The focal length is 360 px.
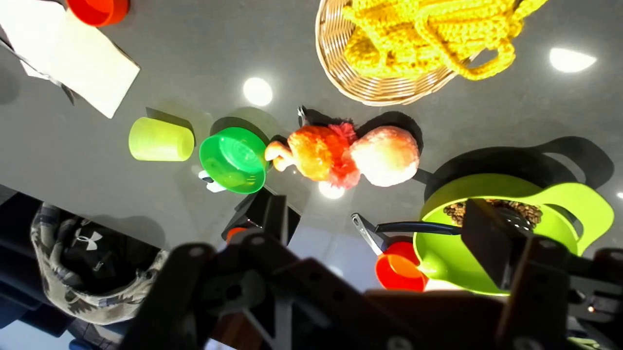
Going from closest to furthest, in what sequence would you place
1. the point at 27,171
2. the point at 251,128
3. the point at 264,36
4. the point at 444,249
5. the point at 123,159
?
the point at 264,36, the point at 444,249, the point at 251,128, the point at 123,159, the point at 27,171

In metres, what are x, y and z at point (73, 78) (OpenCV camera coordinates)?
(-0.427, -0.174, 0.640)

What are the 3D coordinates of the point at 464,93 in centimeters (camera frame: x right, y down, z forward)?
(18.4, -9.9, 43.2)

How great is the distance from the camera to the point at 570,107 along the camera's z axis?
1.327 ft

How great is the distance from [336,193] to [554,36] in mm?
363

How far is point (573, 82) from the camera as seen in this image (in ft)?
1.272

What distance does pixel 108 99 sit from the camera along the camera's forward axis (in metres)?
0.647

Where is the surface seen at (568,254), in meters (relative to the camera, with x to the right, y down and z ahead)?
(0.081, 0.025, 0.113)

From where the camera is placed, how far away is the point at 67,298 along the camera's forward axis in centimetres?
105.7

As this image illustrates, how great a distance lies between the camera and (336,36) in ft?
1.302

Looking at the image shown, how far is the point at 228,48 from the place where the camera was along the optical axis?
497mm

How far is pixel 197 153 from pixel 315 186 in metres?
0.230

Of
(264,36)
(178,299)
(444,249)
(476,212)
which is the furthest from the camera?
(444,249)

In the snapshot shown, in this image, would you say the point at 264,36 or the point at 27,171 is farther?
the point at 27,171

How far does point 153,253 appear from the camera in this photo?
1113 mm

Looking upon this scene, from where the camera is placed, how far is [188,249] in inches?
4.25

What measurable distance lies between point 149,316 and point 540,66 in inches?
17.51

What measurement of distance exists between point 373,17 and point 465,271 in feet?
1.293

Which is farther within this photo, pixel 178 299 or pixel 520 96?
pixel 520 96

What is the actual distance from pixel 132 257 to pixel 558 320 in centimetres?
119.5

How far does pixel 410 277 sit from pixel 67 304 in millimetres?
1011

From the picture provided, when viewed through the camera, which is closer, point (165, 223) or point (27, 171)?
point (165, 223)

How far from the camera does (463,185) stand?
1.475 feet
